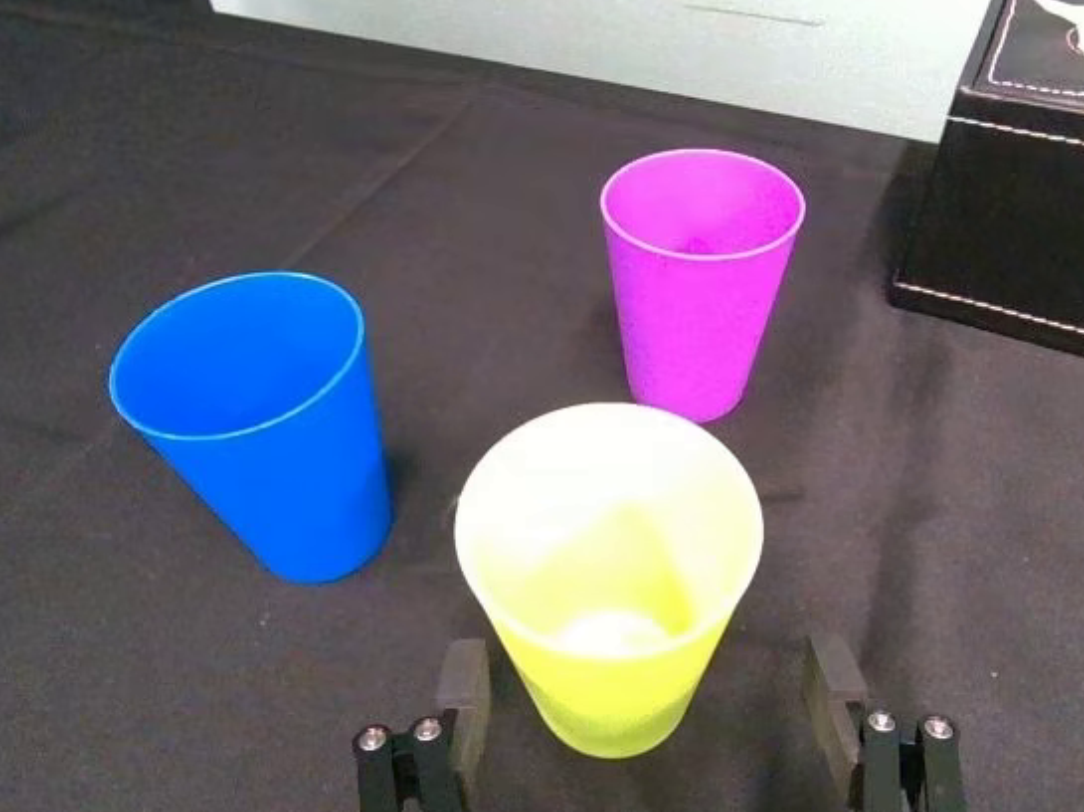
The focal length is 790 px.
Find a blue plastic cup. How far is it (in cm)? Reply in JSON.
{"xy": [261, 428], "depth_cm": 18.2}
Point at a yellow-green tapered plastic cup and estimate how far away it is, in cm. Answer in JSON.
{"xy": [609, 576], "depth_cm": 21.9}
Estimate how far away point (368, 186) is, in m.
0.41
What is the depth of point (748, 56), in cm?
69.1
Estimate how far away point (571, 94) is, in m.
0.47
